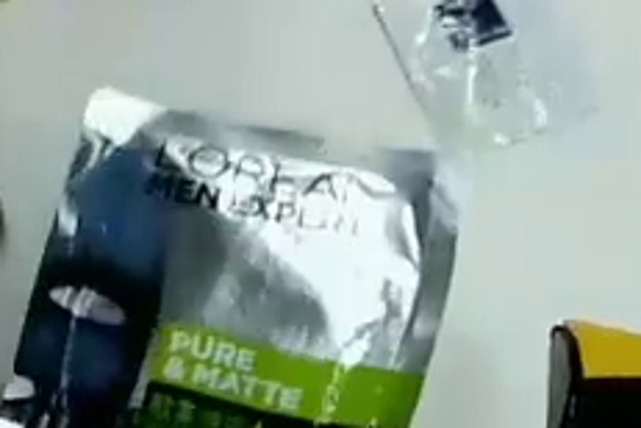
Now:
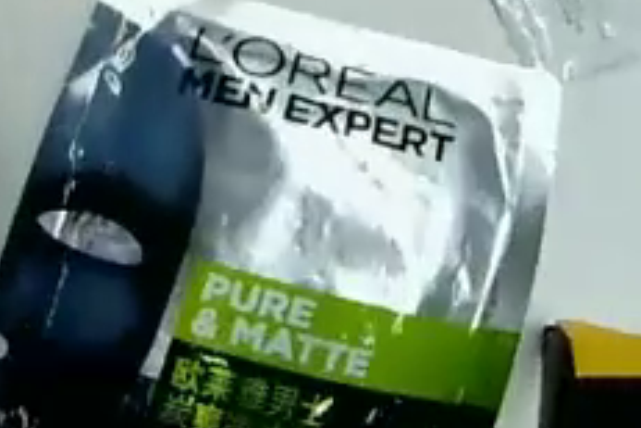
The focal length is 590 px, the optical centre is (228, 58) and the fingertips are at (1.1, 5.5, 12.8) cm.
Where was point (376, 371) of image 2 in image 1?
[304, 405]
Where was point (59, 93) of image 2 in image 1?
[60, 198]
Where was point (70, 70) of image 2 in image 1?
[66, 180]
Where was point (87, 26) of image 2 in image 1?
[77, 145]
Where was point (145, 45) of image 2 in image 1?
[120, 158]
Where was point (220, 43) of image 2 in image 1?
[178, 152]
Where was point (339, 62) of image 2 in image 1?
[273, 162]
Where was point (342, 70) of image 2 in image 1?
[275, 169]
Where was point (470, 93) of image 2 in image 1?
[384, 179]
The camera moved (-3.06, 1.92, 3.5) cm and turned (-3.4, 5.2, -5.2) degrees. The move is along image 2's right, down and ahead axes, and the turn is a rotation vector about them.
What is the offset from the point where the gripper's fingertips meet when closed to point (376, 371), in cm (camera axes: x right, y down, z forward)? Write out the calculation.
In image 1: (304, 405)
Lens distortion: too large to triangulate
Estimated depth ≈ 10.5 cm
Right of the camera ≈ 3.0 cm
Down from the camera ≈ 6.4 cm
Offset = (right, down, depth) − fingertips = (3.0, 6.4, 10.5) − (1.1, 5.5, 12.8) = (1.9, 0.9, -2.3) cm
Between the fingers? yes
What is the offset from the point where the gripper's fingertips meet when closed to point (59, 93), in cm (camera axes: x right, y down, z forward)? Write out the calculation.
In image 1: (60, 198)
Lens distortion: too large to triangulate
Estimated depth ≈ 13.5 cm
Right of the camera = (x − centre x) × depth ÷ focal length = (59 − 228) × 13.5 ÷ 590 = -3.9 cm
Down from the camera = (y − centre y) × depth ÷ focal length = (93 − 58) × 13.5 ÷ 590 = 0.8 cm
Offset = (right, down, depth) − fingertips = (-3.9, 0.8, 13.5) − (1.1, 5.5, 12.8) = (-5.0, -4.7, 0.7) cm
Between the fingers? no
